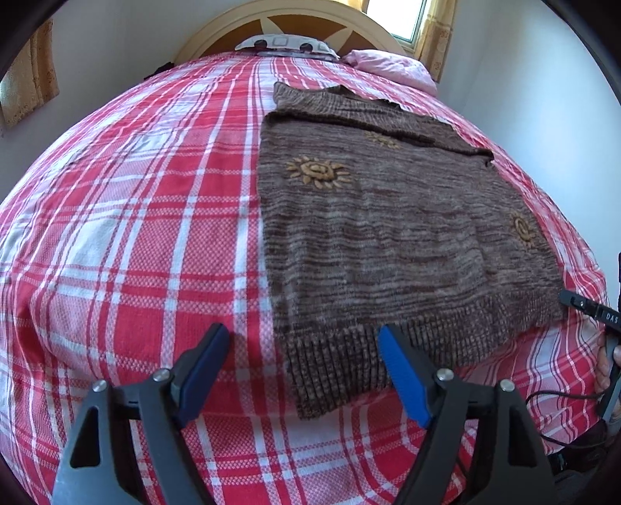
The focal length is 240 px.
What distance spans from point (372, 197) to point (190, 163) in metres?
0.168

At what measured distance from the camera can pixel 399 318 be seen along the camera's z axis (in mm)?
127

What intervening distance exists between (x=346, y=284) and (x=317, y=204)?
67mm

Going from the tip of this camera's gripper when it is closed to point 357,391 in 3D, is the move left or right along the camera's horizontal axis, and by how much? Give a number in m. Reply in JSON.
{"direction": "right", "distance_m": 0.030}

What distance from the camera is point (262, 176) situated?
0.183m

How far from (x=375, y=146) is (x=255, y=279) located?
0.233 metres

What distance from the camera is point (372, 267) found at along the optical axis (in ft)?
0.471

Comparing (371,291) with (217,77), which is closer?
(371,291)

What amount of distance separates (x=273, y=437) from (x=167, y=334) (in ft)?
0.316

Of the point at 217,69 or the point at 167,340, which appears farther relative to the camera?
the point at 217,69

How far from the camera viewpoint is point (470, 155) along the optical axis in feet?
1.027

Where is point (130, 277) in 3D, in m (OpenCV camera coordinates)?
(-0.106, 0.008, 0.117)

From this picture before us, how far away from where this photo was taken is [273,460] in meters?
0.117

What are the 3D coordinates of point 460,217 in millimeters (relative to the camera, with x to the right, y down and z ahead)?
(151, -45, 189)

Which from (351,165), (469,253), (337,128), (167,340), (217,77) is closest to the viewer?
(167,340)

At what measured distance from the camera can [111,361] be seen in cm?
9.3

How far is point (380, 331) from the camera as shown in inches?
4.43

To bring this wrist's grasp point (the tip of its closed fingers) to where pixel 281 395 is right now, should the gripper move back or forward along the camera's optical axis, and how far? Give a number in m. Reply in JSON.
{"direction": "back", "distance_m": 0.021}

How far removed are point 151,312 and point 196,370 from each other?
0.059 m

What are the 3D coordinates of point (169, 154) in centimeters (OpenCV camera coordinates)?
(-13.9, -11.5, 19.9)

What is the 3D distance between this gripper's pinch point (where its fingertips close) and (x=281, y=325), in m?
0.019

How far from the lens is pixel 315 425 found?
0.140 meters

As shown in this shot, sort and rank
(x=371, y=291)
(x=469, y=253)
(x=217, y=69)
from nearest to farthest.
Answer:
(x=371, y=291) < (x=469, y=253) < (x=217, y=69)

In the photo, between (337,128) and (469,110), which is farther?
(469,110)

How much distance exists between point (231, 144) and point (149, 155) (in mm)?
94

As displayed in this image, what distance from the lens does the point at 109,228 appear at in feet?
0.438

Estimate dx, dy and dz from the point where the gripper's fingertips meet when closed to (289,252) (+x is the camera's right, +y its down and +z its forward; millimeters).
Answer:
(-8, -42, 10)
